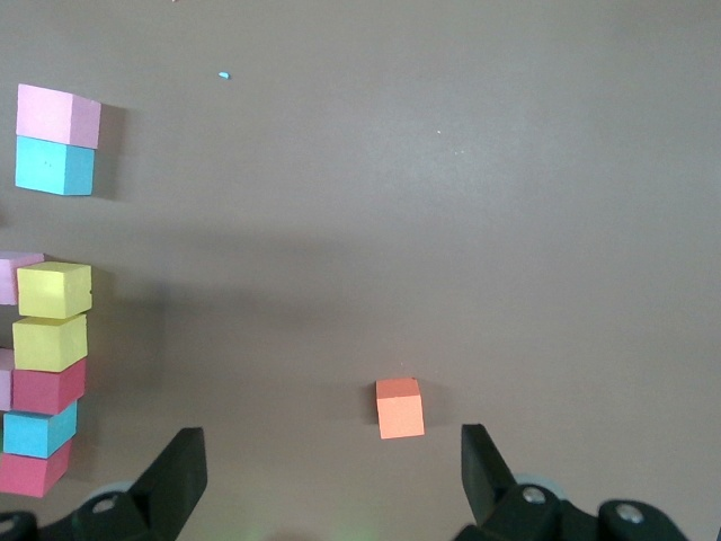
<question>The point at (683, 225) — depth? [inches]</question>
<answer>The point at (683, 225) sits about 23.6 in away.</answer>
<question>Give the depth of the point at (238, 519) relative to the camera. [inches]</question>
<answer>Looks like 26.9 in.</answer>
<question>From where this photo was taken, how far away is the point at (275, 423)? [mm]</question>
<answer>Around 653 mm.</answer>
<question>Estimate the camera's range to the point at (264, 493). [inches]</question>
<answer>Approximately 26.5 in.</answer>
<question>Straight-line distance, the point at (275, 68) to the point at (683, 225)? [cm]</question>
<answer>That's roughly 59.5 cm.</answer>
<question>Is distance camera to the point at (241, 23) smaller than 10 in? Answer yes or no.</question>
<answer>no</answer>
